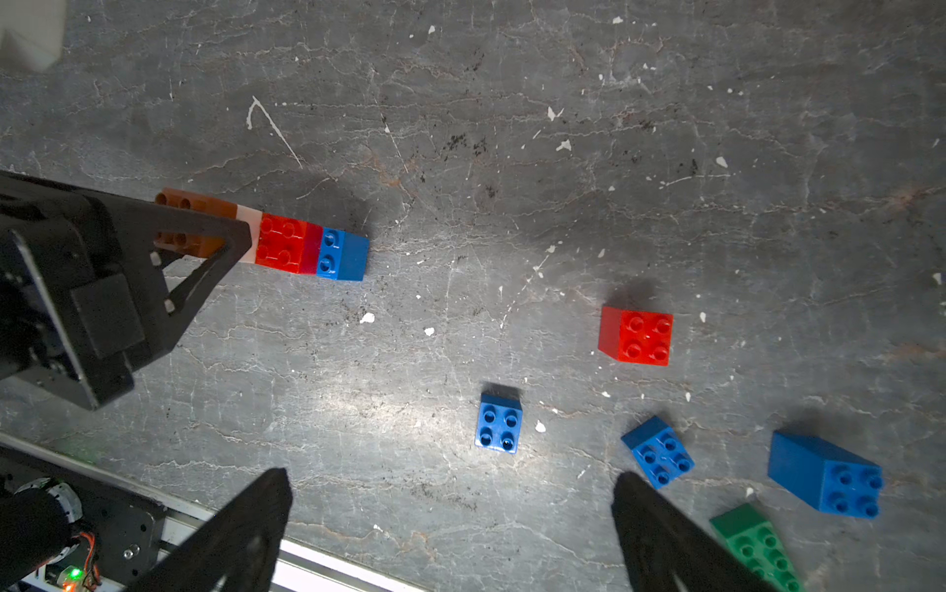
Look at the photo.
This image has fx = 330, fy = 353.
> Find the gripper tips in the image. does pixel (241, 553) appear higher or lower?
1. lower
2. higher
1.
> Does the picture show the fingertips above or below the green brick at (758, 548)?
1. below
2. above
2.
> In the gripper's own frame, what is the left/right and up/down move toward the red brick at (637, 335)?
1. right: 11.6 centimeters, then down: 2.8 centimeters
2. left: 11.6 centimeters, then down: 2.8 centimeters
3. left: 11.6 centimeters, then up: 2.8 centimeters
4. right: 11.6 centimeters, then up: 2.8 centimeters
1.
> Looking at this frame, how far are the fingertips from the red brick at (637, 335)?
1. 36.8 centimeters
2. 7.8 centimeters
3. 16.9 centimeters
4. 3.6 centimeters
3.
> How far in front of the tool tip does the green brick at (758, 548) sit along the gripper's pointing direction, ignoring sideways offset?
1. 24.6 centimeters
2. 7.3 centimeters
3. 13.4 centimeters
2.
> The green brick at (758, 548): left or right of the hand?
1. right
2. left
1.
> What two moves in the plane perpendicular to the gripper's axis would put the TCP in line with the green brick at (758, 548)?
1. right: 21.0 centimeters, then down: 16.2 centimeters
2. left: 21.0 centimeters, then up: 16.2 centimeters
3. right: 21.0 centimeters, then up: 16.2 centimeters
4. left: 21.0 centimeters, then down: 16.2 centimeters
1.
